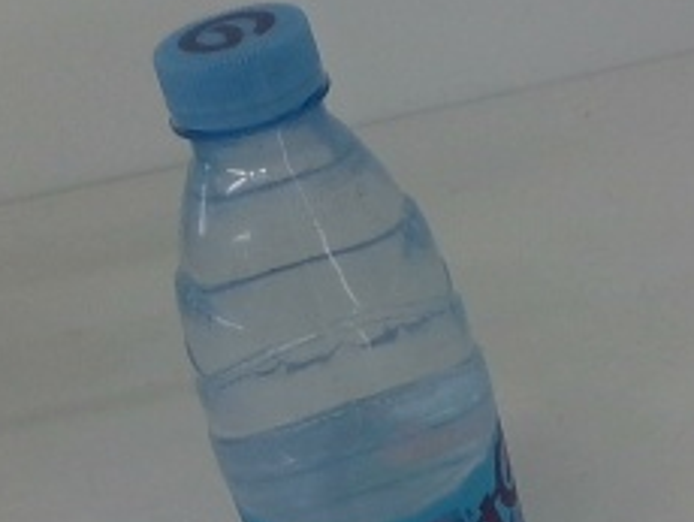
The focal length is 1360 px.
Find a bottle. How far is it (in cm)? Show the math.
Location: (324, 327)
Edge pixels: (200, 398), (463, 311)
Apparent size = sqrt((463 - 200)^2 + (398 - 311)^2) = 277 px
Physical size ≈ 6.0 cm
Depth = focal length * physical size / apparent size = 1360 * 6.0 / 277 = 29.5 cm
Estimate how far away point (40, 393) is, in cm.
49.6
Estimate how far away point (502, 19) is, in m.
0.619
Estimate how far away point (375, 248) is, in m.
0.278
